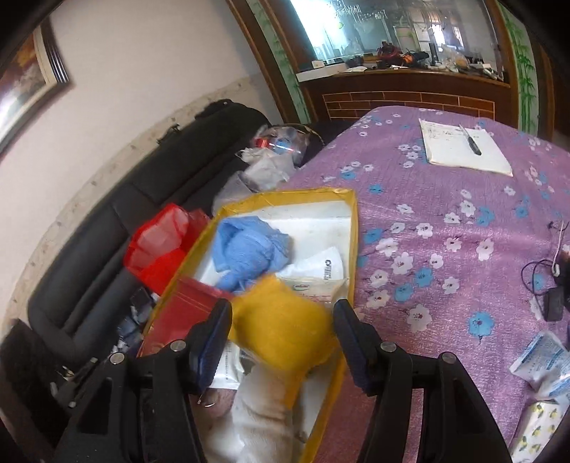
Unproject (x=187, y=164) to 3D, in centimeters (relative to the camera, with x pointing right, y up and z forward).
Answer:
(-47.2, 41.2, 98.2)

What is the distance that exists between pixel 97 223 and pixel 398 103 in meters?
1.533

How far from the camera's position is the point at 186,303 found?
18.0 cm

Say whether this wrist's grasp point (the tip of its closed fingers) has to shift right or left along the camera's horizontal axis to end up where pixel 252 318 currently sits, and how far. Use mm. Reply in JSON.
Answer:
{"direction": "left", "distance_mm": 19}

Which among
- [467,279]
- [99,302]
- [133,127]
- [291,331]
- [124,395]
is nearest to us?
[124,395]

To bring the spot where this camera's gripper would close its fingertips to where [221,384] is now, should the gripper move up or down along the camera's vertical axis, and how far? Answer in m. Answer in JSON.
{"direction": "down", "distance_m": 0.075}

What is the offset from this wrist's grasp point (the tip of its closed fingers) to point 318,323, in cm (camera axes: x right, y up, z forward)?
(2.1, -0.9, -0.7)

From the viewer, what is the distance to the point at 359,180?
0.304 m

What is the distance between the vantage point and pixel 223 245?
257 mm

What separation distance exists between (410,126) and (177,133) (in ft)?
3.660

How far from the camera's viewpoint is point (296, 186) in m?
0.346

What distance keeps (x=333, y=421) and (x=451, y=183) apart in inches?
12.62

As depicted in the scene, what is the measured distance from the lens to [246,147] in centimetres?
109.8

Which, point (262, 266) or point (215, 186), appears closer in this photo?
point (262, 266)

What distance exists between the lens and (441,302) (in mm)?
151

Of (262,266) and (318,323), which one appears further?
(262,266)

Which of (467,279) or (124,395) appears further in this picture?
(467,279)

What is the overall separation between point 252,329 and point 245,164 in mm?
1027

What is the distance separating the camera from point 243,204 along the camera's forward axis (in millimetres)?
286

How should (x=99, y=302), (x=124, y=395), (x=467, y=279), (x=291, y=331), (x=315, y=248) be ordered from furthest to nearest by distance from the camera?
(x=99, y=302) > (x=315, y=248) > (x=467, y=279) > (x=291, y=331) > (x=124, y=395)

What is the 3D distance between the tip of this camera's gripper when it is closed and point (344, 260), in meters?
0.099

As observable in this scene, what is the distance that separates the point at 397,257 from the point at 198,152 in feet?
3.601

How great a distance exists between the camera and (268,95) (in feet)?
4.759

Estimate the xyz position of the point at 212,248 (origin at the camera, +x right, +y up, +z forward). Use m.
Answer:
(-0.086, -0.002, 0.265)

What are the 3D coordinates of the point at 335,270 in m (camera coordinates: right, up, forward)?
(0.048, -0.022, 0.191)

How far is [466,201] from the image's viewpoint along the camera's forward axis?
20.3 cm

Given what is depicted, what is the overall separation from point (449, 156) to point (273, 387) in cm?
40.4
